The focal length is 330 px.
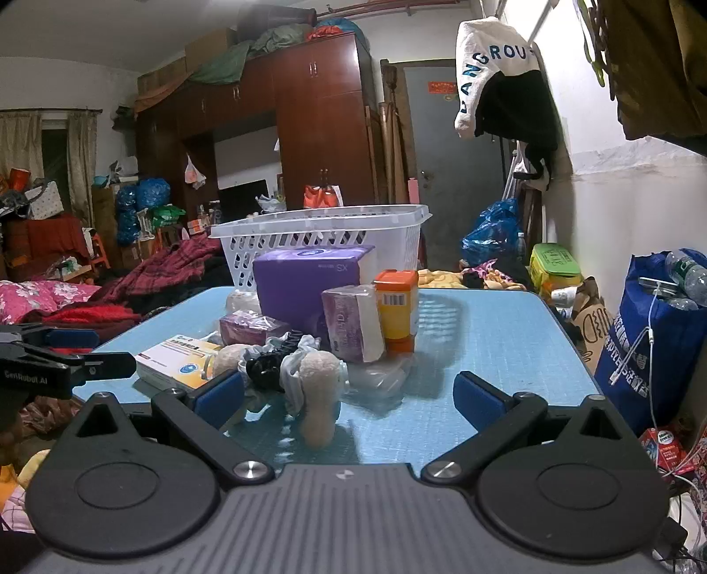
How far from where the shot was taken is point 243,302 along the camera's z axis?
390mm

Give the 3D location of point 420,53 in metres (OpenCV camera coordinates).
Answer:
(0.661, -2.249, 2.423)

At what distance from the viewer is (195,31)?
2.468 metres

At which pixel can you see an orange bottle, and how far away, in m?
(397, 305), 0.272 m

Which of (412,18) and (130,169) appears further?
(130,169)

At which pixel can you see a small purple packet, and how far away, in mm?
(351, 325), 263 mm

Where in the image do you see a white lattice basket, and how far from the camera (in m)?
(327, 239), 0.357 m

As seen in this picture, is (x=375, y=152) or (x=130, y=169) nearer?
(x=375, y=152)

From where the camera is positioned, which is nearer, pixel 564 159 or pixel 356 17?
pixel 564 159

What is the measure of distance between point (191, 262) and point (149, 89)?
295.9cm

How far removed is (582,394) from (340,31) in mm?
3000

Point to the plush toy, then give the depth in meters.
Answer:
(318, 389), 0.185 meters

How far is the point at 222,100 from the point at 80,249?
197.3cm

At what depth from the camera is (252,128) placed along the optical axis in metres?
2.877

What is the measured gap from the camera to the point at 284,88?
92.86 inches

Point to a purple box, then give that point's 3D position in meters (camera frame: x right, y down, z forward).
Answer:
(305, 281), at (-0.041, -0.013, 0.310)

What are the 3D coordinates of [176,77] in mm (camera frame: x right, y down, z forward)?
(-1836, -2308, 2570)

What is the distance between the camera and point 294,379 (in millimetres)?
187

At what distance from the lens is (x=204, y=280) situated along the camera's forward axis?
1.302 metres

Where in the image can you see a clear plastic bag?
(376,380)

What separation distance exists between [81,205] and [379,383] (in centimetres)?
397.9

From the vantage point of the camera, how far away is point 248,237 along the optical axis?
0.397 metres

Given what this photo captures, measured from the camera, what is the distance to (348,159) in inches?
95.85
